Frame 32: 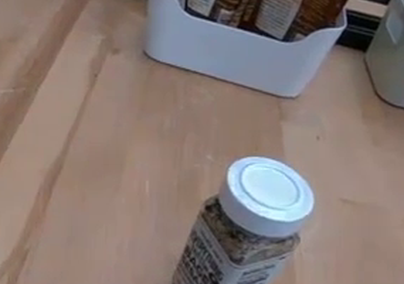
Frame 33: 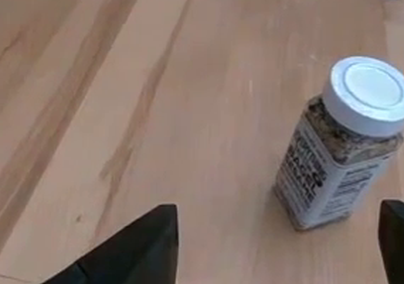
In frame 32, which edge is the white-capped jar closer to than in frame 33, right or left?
left
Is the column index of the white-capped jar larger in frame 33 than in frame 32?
yes
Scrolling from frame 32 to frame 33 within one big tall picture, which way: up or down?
down
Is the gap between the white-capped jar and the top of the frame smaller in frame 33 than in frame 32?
yes
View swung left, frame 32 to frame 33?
yes
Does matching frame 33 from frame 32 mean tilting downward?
yes
